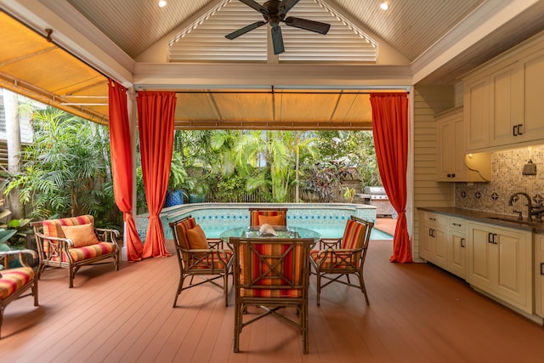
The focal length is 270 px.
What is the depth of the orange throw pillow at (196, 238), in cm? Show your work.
Endpoints: (196, 224), (203, 249)
Actual span ≈ 29.0 cm
Span in pixels = √((203 − 196)² + (249 − 224)²) = 26 px
Distance from the camera = focal length × actual span / span in pixels = 270 × 29.0 / 26 = 301.2 cm
